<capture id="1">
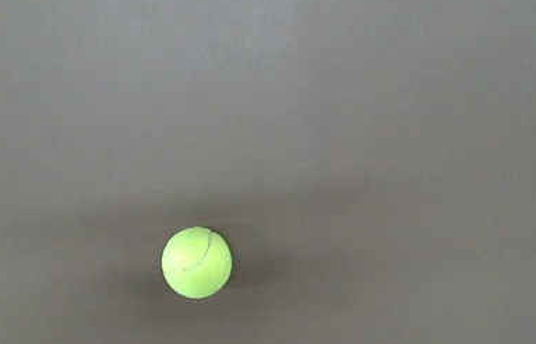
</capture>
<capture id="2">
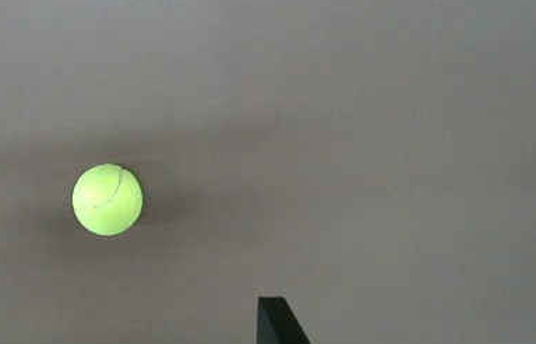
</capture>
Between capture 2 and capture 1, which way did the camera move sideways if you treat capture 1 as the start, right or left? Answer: right
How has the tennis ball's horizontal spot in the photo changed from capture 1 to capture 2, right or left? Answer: left
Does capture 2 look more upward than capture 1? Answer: no
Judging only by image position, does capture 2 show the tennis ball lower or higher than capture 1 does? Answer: higher
